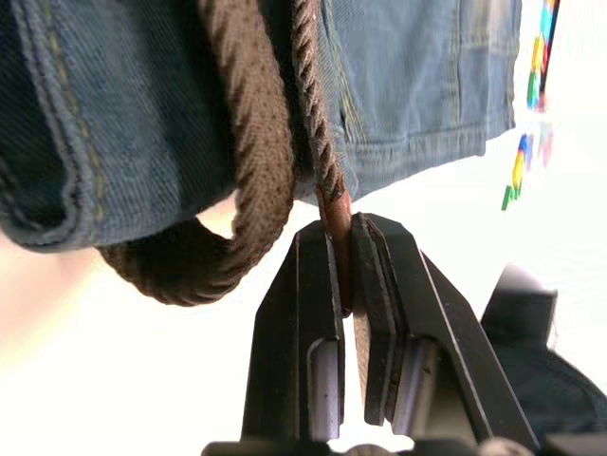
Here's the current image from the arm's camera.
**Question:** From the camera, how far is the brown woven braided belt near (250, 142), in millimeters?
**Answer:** Approximately 76mm.

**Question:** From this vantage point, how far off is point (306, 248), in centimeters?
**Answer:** I'd estimate 7.7cm.

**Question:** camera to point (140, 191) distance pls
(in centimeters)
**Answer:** The camera is 7.2cm from point (140, 191).

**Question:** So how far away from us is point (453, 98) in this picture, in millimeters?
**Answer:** Maybe 260mm.

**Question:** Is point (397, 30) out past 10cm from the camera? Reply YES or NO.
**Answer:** YES

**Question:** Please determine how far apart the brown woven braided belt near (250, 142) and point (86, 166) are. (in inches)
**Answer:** I'd say 1.2in.

